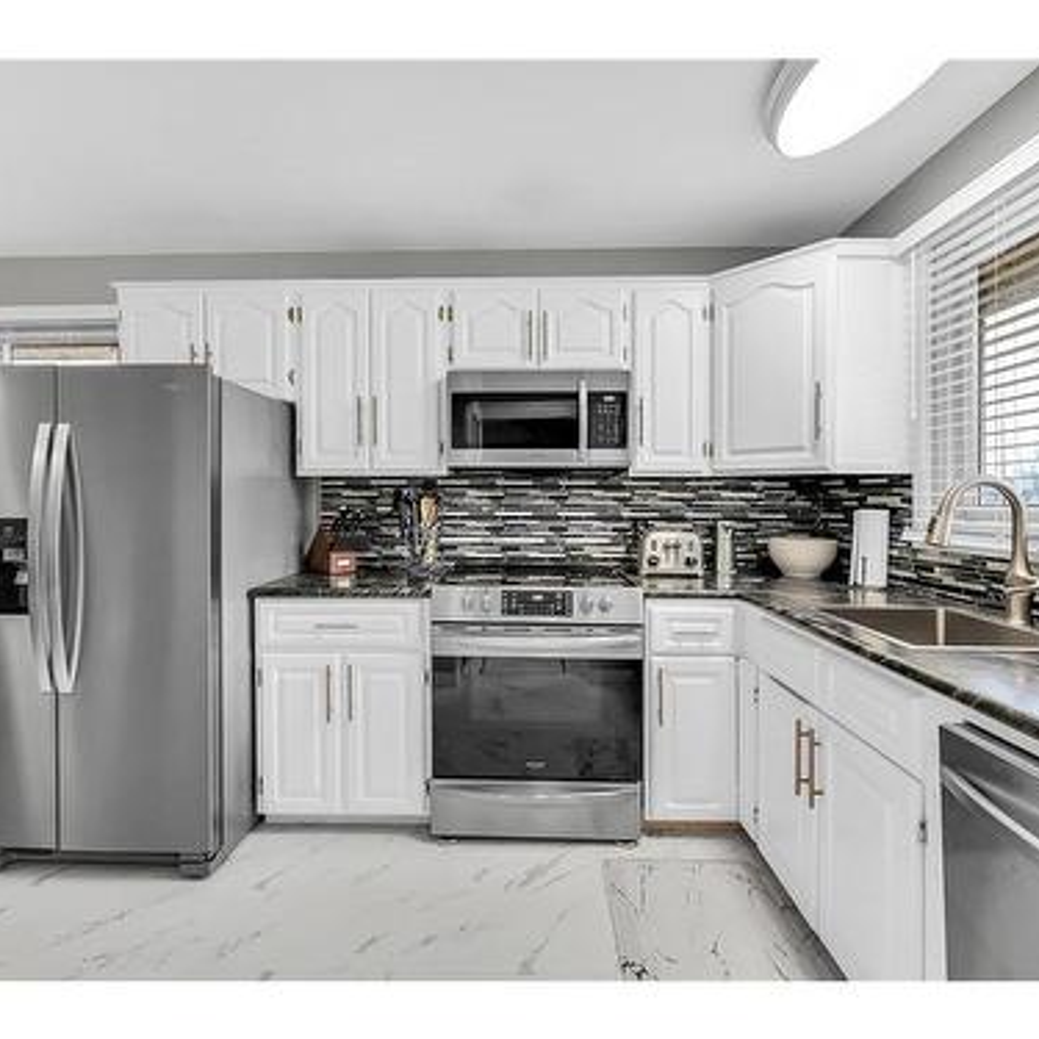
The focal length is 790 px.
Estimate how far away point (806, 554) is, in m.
3.19
